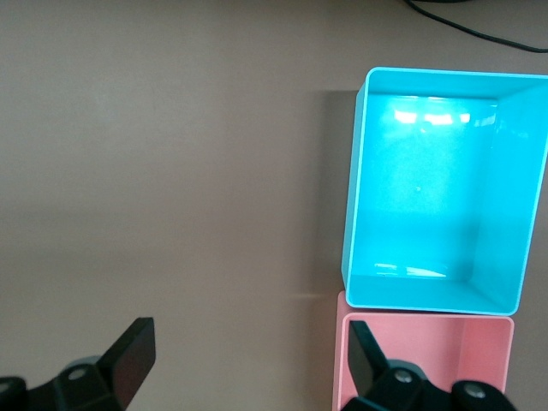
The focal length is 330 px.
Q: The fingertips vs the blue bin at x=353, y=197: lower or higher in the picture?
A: lower
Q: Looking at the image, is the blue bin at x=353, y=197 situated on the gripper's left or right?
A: right
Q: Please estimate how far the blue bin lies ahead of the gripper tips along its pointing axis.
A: ~304 mm
